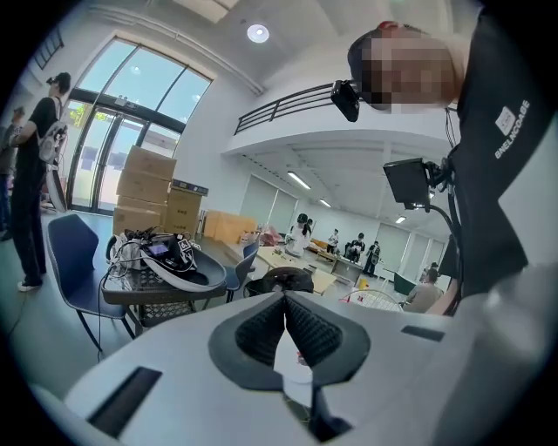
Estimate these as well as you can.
Q: Which of the two, the spot at <339, 293> or the spot at <202, 187>, is further from the camera?
1. the spot at <202, 187>
2. the spot at <339, 293>
A: 2. the spot at <339, 293>
Q: Report the depth difference of the spot at <280, 202> with respect to the spot at <199, 128>.
1. 3.96 m
2. 1.86 m
3. 2.71 m
A: 3. 2.71 m
Q: Please report the distance between the lens and the spot at <298, 129>.
1. 1.77 m
2. 0.40 m
3. 0.84 m
4. 0.19 m
A: 1. 1.77 m
Q: Tell me the distance from the viewpoint to the spot at <195, 150>.
1. 6.98 m
2. 4.45 m
3. 2.84 m
A: 3. 2.84 m
Q: Between the spot at <339, 293> and the spot at <195, 150>, how far is it?
1. 5.07 m
2. 3.26 m
A: 1. 5.07 m
Q: Estimate depth: the spot at <221, 209>.
1. 2.29 m
2. 3.81 m
A: 2. 3.81 m
